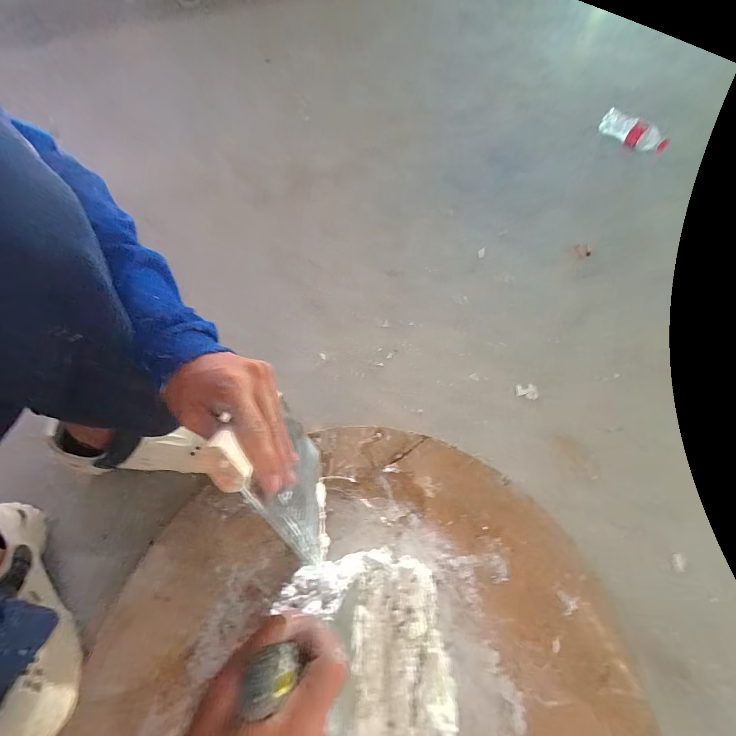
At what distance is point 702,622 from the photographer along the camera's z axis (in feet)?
1.258

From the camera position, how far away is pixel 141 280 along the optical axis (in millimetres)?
275

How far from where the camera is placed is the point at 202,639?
0.359 m

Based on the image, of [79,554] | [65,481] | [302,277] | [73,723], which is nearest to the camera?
[73,723]

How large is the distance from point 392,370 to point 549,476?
11.35 inches

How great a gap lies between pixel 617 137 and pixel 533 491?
1.274 m

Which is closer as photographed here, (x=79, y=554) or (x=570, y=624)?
(x=570, y=624)

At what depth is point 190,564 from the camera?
15.52 inches

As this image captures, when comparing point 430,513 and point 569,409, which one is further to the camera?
point 569,409

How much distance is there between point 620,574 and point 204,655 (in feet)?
1.681

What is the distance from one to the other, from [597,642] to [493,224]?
835 mm

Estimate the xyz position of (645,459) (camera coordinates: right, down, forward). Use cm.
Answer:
(42.9, 14.2, 49.1)

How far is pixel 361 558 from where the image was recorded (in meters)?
0.372

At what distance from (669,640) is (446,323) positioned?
515 millimetres

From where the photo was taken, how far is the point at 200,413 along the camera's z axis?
235 millimetres

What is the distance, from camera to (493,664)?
1.143 feet

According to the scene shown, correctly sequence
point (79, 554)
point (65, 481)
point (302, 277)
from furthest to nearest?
point (302, 277), point (65, 481), point (79, 554)

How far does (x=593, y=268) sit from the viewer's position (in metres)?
0.717

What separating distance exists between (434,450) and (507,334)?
0.950 feet

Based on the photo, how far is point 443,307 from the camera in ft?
2.069

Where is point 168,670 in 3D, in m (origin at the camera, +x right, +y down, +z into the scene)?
(-0.218, 0.330, 0.346)

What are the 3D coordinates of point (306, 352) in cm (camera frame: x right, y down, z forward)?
(-11.3, -2.8, 57.8)

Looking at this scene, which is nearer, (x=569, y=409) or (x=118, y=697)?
(x=118, y=697)
